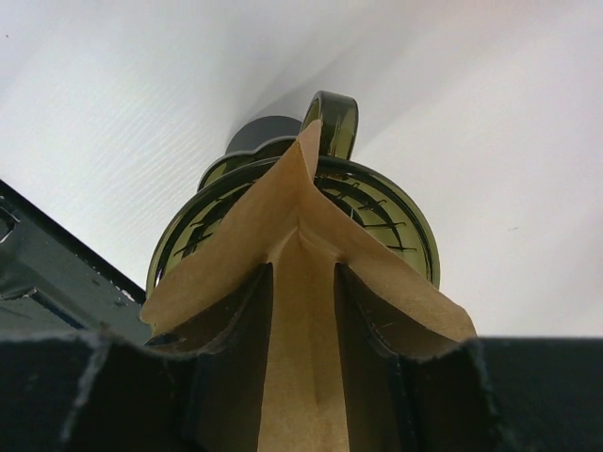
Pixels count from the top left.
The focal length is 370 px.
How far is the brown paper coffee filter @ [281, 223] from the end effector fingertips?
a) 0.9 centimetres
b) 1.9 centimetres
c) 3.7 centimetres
c) 3.7 centimetres
